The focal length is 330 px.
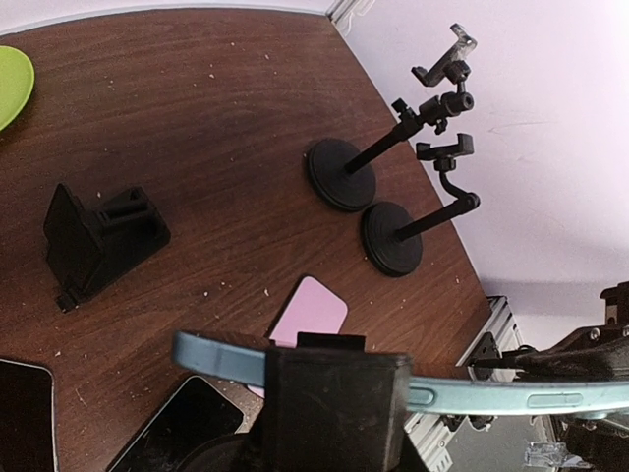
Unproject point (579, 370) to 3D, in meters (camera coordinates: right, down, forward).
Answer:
(0.095, 0.046, 0.091)

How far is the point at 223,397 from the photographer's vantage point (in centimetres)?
28.4

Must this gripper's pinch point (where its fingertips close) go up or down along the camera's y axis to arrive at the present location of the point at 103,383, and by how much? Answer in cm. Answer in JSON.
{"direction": "down", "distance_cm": 7.1}

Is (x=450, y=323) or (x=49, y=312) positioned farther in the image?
(x=450, y=323)

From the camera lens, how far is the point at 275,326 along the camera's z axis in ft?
1.118

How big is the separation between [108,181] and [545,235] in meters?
0.676

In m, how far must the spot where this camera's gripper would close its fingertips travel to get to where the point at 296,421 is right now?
0.046

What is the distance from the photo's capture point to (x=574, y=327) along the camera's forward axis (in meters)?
0.524

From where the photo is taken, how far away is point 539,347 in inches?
23.40

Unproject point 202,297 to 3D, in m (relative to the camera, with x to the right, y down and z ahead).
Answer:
(-0.120, 0.051, 0.313)

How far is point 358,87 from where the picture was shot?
559mm

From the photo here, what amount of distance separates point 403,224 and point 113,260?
0.383 meters

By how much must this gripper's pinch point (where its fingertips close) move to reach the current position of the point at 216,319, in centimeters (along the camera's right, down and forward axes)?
(-10.7, 2.0, 22.0)

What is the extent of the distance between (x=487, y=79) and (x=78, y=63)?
634mm

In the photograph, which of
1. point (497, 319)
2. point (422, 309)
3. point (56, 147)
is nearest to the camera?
point (56, 147)

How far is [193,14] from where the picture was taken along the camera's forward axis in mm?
407

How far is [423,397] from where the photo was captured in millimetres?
62

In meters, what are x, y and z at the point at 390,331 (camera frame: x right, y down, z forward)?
(0.091, 0.115, 0.428)

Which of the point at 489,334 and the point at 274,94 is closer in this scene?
the point at 274,94

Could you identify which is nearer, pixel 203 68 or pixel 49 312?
pixel 49 312

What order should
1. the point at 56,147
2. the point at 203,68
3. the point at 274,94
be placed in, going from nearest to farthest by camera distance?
1. the point at 56,147
2. the point at 203,68
3. the point at 274,94

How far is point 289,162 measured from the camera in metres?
0.420

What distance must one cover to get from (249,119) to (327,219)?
169mm

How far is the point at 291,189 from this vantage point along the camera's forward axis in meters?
0.410

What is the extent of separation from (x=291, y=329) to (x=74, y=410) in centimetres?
23.8

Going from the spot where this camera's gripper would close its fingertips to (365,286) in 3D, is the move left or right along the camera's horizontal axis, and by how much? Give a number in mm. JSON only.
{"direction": "right", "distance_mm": 54}

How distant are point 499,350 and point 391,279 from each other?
1.029 ft
